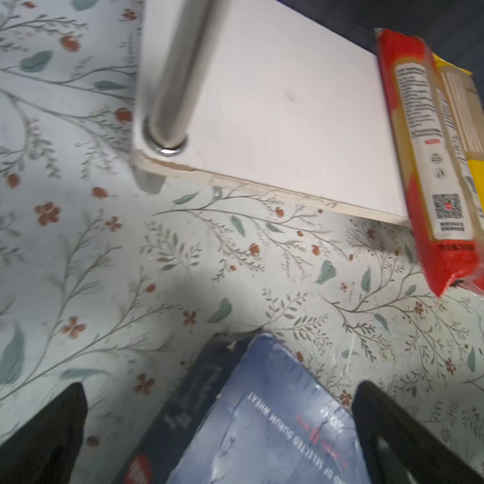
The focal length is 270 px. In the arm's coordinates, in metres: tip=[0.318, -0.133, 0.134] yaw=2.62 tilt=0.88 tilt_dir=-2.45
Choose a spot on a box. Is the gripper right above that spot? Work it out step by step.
Box: at (250, 422)
Where the gripper would land: (152, 372)
Error right in the image ≈ 0.043 m
Error up in the image ≈ -0.021 m
Image right, in the arm's axes = (cos(yaw), sin(yaw)) = (cos(2.62), sin(2.62)) = (-0.867, 0.498)
Image up, in the arm's axes = (-sin(yaw), cos(yaw)) = (-0.498, -0.867)
Move = error right × image right + error up × image up = 0.043 × (-0.867, 0.498) + (-0.021) × (-0.498, -0.867) = (-0.027, 0.040) m
New position = tip + move = (0.318, -0.133) + (-0.027, 0.040) = (0.291, -0.093) m
Distance to move = √((-0.027)² + 0.040²) = 0.048 m
Lined up (within 0.02 m)? 0.048 ≥ 0.02, so no
